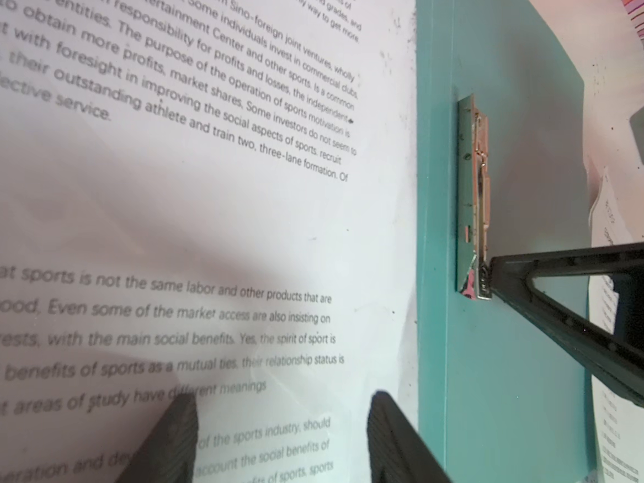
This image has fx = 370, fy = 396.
What's the z-distance of the point at (x=582, y=38) from the camera?
39.4 cm.

Has the point at (x=292, y=278) got more than 8 cm of space between it and the camera?
Yes.

Hey, which is nearer the camera, the point at (x=12, y=122) or the point at (x=320, y=28)?
The point at (x=12, y=122).

Order the point at (x=223, y=456) and the point at (x=125, y=158) by distance to the camera: which is closest?
The point at (x=125, y=158).

Give me the direct distance from the point at (x=125, y=158) to the point at (x=582, y=38).
46.9 cm.

How far is the point at (x=10, y=282) from me, looking through this camera?
7.1 cm.

Report the point-to-point distance between the point at (x=292, y=278) and the point at (x=320, y=28).
8.7 cm.

